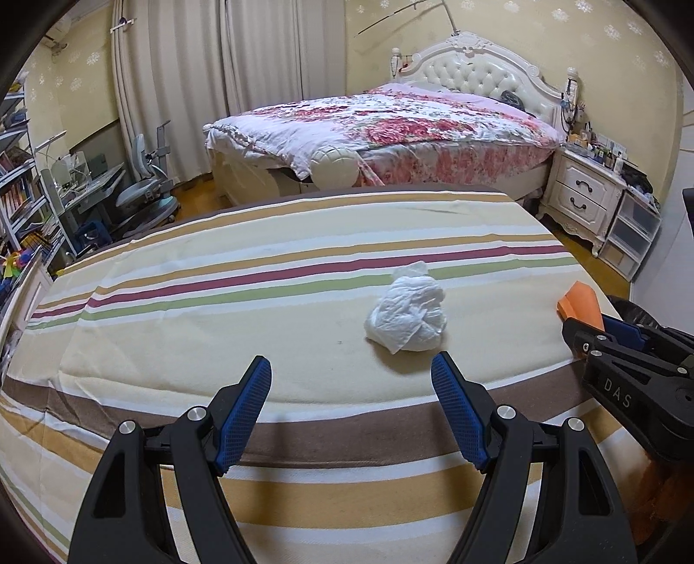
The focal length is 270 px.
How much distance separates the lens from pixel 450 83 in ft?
4.45

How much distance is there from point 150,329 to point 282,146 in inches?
21.03

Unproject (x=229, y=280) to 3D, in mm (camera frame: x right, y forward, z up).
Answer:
(-88, 188, 7)

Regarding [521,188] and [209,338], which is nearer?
[209,338]

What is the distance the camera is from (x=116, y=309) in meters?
0.17

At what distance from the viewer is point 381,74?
69.02 inches

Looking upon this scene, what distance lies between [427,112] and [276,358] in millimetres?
1004

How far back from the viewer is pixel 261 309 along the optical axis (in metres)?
0.17

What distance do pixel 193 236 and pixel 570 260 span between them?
0.39 m

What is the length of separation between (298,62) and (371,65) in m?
0.64

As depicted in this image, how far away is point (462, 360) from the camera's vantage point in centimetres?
13.3

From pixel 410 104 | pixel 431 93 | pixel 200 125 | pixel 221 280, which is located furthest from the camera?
pixel 200 125

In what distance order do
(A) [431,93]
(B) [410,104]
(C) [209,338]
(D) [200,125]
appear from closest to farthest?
(C) [209,338]
(B) [410,104]
(A) [431,93]
(D) [200,125]

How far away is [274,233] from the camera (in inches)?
9.11

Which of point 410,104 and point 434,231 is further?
point 410,104

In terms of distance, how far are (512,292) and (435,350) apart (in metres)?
0.08

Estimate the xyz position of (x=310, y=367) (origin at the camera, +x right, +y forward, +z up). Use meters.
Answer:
(-0.019, 0.135, -0.040)

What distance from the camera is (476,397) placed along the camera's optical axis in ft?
0.25

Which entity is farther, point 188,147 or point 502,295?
point 188,147

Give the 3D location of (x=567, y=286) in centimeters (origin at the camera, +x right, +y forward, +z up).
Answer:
(18.7, 17.0, 0.3)

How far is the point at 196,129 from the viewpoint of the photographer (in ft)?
5.19

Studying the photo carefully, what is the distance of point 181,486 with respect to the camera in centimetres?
4.0

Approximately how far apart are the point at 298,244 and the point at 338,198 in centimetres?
9.1
